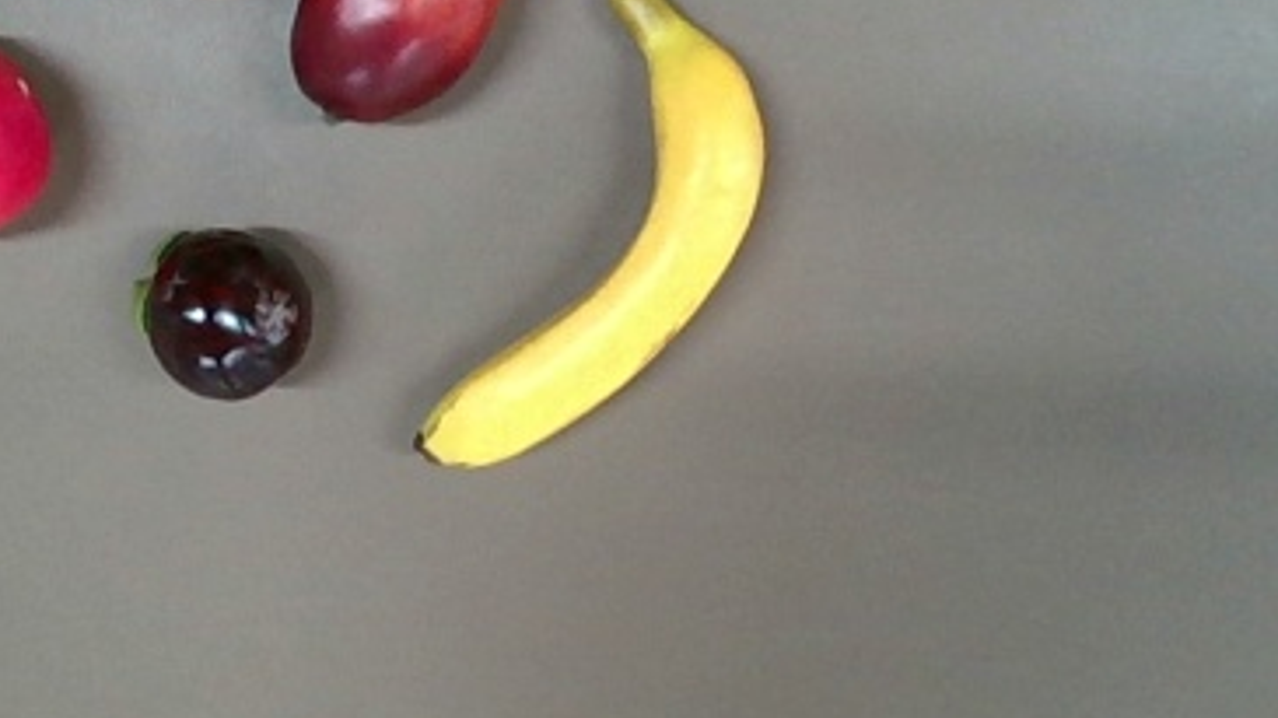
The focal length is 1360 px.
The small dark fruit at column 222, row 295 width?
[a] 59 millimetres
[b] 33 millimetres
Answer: a
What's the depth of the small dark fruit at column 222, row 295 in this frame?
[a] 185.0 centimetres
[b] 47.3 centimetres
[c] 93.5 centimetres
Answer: b
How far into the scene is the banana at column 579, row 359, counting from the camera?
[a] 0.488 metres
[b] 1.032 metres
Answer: a
